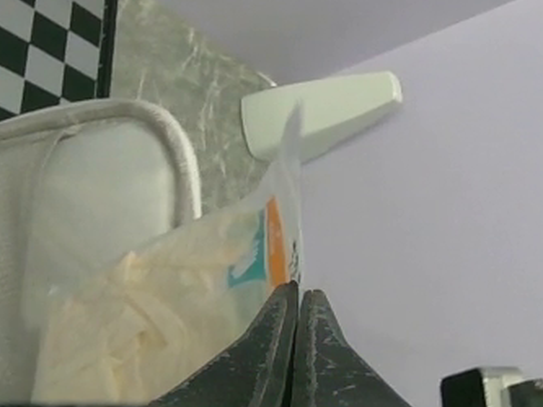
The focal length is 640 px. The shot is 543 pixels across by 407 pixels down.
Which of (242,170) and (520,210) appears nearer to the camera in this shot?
(520,210)

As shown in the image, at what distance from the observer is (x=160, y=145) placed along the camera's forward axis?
273 mm

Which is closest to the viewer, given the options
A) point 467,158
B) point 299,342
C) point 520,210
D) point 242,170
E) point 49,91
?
point 299,342

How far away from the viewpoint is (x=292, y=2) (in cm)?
77.5

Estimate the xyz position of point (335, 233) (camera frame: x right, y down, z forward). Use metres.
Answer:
(0.085, 0.040, 0.844)

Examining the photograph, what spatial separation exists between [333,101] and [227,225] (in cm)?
64.0

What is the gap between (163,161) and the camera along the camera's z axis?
0.889ft

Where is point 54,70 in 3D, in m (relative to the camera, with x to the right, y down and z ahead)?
(-0.191, -0.117, 0.588)

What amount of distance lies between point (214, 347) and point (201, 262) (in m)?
0.027

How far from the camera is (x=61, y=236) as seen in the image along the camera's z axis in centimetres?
27.6

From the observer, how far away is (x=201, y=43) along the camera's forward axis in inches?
32.20

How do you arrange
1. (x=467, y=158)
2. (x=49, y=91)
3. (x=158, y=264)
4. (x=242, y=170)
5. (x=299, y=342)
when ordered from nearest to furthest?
(x=299, y=342), (x=158, y=264), (x=49, y=91), (x=467, y=158), (x=242, y=170)

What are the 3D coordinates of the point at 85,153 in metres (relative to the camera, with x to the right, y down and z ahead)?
(-0.079, -0.021, 0.283)

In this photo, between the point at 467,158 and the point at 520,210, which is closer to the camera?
the point at 520,210

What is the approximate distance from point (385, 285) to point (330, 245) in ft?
0.333

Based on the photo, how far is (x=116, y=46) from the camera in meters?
0.692

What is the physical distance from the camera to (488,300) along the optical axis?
2.286 ft

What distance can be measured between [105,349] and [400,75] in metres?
0.723

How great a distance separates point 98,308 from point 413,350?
59.4 cm

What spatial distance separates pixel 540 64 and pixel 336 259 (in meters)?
0.347

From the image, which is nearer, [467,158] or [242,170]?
[467,158]

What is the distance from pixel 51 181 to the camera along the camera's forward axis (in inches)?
11.22

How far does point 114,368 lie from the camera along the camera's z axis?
0.614 feet
